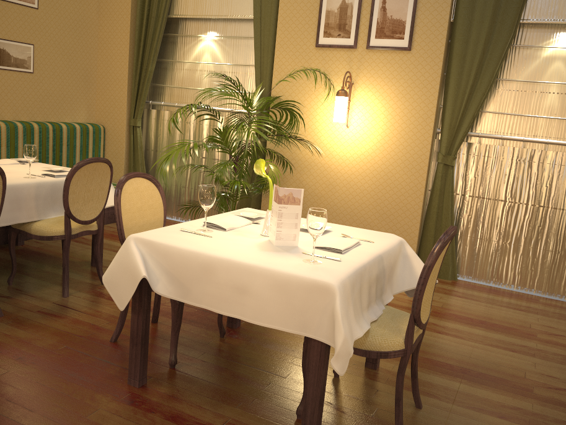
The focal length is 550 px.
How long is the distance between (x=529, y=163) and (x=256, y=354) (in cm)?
308

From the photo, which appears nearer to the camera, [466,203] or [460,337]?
[460,337]

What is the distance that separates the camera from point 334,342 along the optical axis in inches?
80.6

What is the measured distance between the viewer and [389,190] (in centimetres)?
516

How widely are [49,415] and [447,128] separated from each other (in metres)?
3.88

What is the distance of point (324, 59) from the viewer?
5.28 m

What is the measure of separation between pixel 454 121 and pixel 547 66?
0.87 m

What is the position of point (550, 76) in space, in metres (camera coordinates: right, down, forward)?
(2.27, -1.16, 4.68)

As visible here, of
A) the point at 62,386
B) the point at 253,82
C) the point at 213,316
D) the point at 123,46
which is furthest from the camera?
the point at 123,46

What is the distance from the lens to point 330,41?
5220 mm

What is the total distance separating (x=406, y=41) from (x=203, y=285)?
347cm

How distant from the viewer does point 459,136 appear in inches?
191

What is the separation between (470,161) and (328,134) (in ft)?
4.40

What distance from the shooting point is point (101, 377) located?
2715 mm

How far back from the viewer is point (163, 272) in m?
2.44

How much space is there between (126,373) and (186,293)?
713 millimetres

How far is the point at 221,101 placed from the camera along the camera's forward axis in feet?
20.0

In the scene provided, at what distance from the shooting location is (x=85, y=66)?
6344 millimetres

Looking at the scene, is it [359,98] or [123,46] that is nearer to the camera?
[359,98]

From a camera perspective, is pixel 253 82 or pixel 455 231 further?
pixel 253 82

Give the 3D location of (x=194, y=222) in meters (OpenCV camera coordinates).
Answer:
(-0.46, 0.05, 2.89)

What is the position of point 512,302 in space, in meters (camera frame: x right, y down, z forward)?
(1.90, 0.74, 4.58)

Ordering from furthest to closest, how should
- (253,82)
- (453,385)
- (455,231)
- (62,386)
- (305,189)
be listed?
(253,82) → (305,189) → (453,385) → (62,386) → (455,231)
